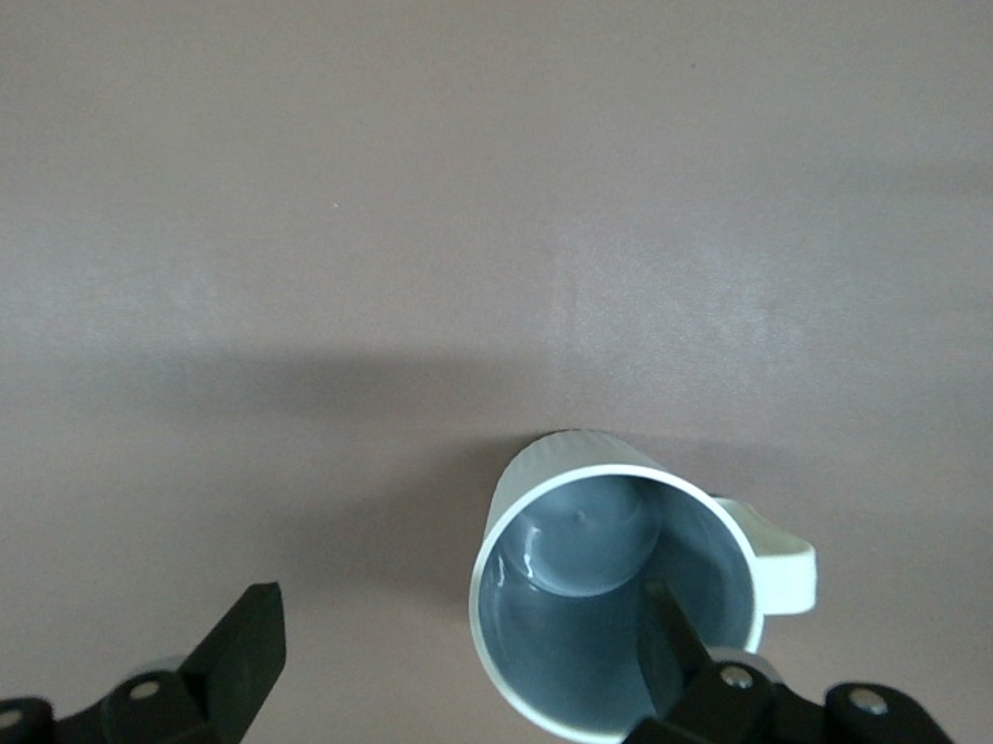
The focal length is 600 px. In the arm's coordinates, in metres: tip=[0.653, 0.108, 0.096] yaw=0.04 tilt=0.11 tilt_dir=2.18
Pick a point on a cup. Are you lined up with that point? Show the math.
Cup: at (613, 613)
Where the gripper would land: (460, 592)
Gap right in the image ≈ 0.051 m
Gap up in the image ≈ -0.037 m
Image right, in the arm's axes = (cos(yaw), sin(yaw)) = (cos(0.04), sin(0.04)) = (0.999, 0.040)
Image up, in the arm's axes = (-sin(yaw), cos(yaw)) = (-0.040, 0.999)
Move = gap right × image right + gap up × image up = 0.051 × (0.999, 0.040) + (-0.037) × (-0.040, 0.999) = (0.052, -0.035) m
Goal = tip + move = (0.653, 0.108) + (0.052, -0.035) = (0.705, 0.073) m
Length of the move = √(0.052² + (-0.035)²) = 0.063 m
Lined up (within 0.02 m)? 0.063 ≥ 0.02, so no
